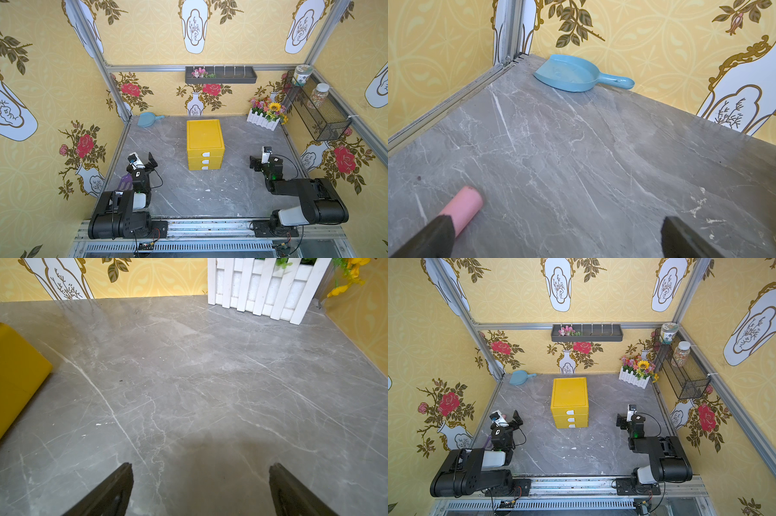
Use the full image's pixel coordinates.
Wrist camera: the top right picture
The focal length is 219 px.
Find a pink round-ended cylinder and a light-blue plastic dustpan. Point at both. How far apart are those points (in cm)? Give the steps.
Pink round-ended cylinder: pixel (465, 207), depth: about 19.7 cm
Light-blue plastic dustpan: pixel (567, 76), depth: about 45.7 cm
Offset in the image plane: about 18.0 cm
Depth offset = 45.7 - 19.7 = 26.0 cm
Total distance = sqrt(offset in the image plane^2 + depth offset^2) = sqrt(18.0^2 + 26.0^2) = 31.6 cm
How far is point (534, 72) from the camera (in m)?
0.479
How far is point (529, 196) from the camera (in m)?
0.241
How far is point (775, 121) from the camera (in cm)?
45.7
